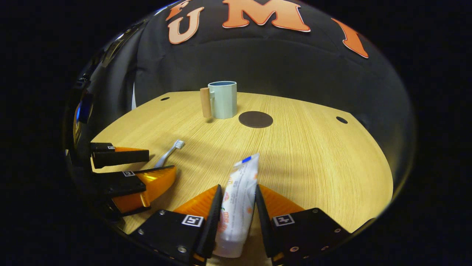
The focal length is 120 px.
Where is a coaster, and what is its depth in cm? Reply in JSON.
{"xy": [256, 119], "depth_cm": 31.8}
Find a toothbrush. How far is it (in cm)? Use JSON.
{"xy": [179, 145], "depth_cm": 22.6}
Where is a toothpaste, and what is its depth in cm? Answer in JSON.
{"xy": [238, 207], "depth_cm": 10.5}
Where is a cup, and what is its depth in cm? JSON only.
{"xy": [222, 99], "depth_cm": 28.2}
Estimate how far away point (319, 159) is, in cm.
19.5
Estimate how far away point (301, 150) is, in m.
0.218
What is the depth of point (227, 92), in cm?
27.4
